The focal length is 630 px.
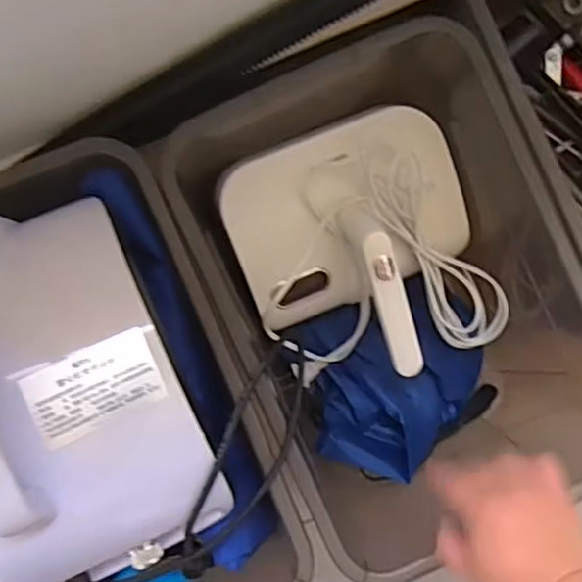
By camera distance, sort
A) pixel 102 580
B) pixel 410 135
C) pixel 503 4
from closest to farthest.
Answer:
pixel 102 580, pixel 410 135, pixel 503 4

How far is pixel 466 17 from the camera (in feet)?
1.891

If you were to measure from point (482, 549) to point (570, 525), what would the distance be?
64mm

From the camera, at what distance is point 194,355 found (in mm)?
552

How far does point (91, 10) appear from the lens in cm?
72.3

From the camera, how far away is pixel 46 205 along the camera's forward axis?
551mm

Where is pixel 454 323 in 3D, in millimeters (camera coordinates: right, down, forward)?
(174, 36, 679)

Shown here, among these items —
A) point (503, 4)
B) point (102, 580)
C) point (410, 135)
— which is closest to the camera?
point (102, 580)

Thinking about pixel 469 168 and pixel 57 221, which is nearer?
pixel 57 221

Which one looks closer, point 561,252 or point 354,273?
point 561,252

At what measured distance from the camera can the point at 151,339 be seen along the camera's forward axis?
17.63 inches

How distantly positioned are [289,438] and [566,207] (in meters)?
0.313

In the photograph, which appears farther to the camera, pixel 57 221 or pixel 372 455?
pixel 372 455

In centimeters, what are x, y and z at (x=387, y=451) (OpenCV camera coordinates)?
(10.4, 17.4, 68.0)

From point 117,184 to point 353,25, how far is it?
1.050ft

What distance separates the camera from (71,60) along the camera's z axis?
0.747m

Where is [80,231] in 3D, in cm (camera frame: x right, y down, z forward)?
(-19.6, -5.5, 58.1)

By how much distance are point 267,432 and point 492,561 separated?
0.655 feet

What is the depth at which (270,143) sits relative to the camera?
0.614 meters

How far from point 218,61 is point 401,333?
1.065ft

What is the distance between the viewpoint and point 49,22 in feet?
2.318

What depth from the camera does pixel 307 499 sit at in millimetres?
540

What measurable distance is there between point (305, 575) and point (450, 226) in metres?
0.370
